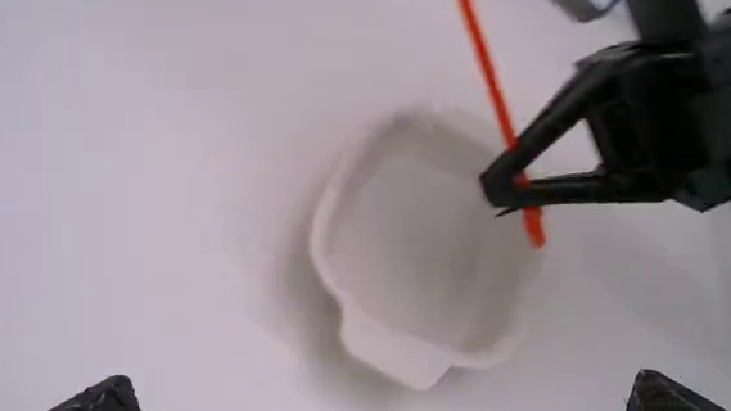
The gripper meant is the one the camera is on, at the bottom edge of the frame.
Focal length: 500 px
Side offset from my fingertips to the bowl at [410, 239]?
right: 2.0 centimeters

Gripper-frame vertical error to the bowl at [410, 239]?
down: 10.0 centimeters

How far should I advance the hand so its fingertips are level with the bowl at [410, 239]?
about 24.7 centimeters

